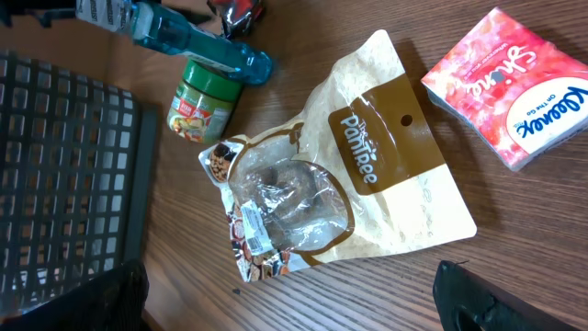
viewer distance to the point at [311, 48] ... 29.0 centimetres
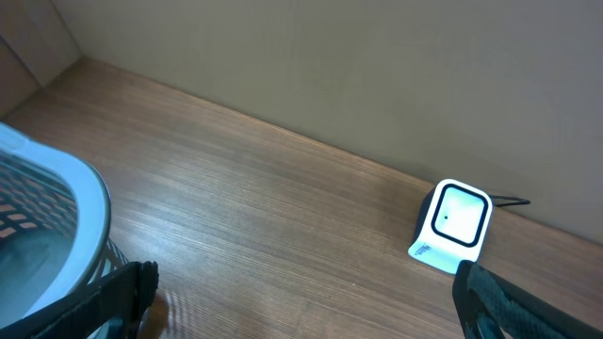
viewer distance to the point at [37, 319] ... 6.1 centimetres
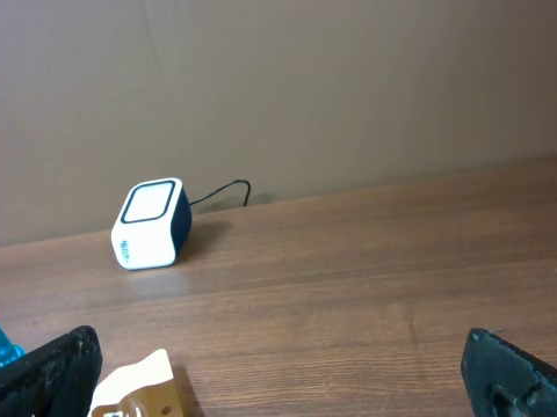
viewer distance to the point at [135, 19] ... 54.1 centimetres
